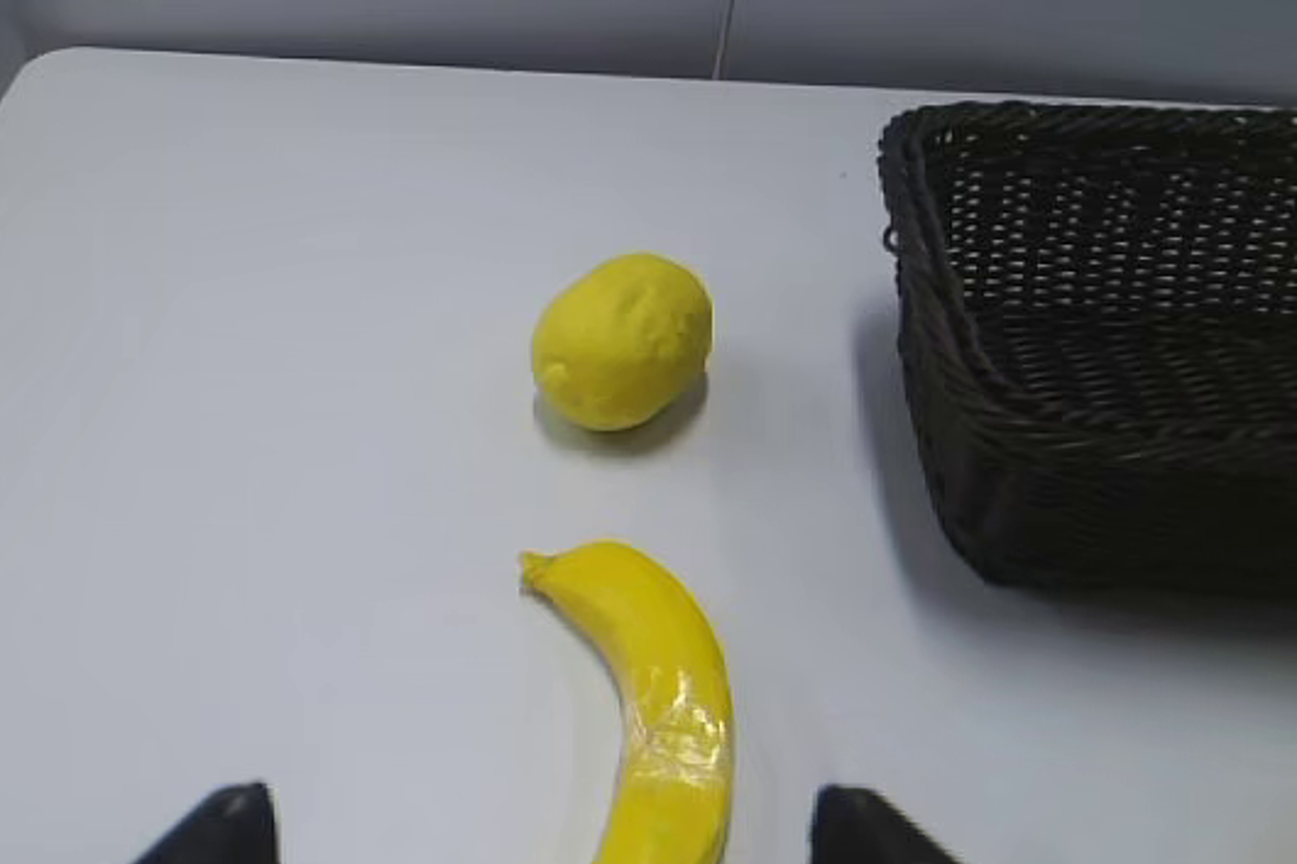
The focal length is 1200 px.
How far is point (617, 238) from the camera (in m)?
0.568
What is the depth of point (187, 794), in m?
0.372
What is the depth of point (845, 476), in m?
0.467
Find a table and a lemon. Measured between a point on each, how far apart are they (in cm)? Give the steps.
Table: at (221, 444), depth ≈ 47.4 cm
Lemon: at (620, 343), depth ≈ 43.9 cm
Offset in the image plane ≈ 15.8 cm
Depth offset = 47.4 - 43.9 = 3.5 cm
Straight-line distance = √(offset in the image plane² + depth offset²) = √(15.8² + 3.5²) = 16.2 cm
